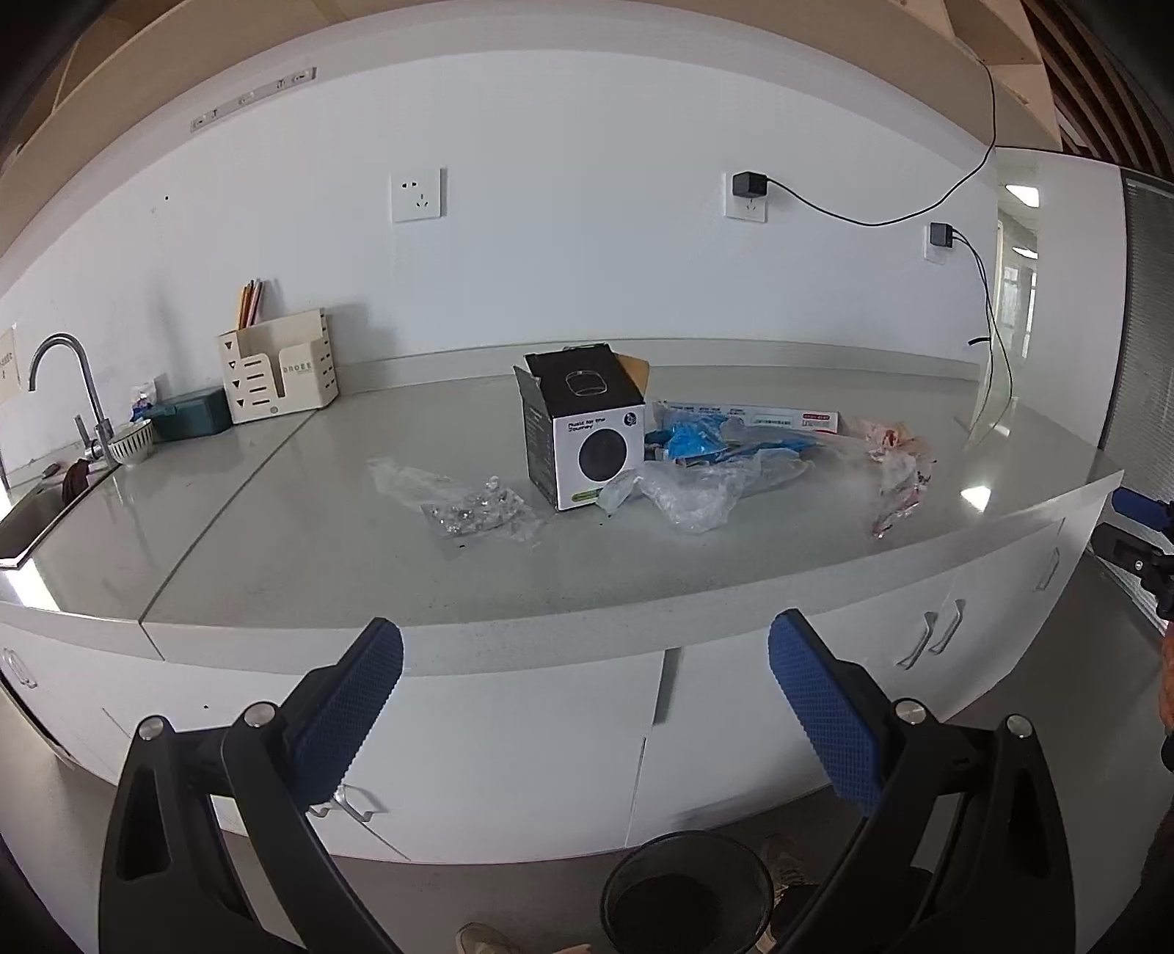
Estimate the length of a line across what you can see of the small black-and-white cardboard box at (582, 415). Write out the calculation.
Actual size: about 13.4 cm
Opposite edges: (574, 348), (594, 500)
Apparent size = sqrt((594 - 574)^2 + (500 - 348)^2) = 153 px
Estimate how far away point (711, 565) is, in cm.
31.3
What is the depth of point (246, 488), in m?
0.43
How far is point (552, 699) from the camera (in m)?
0.34
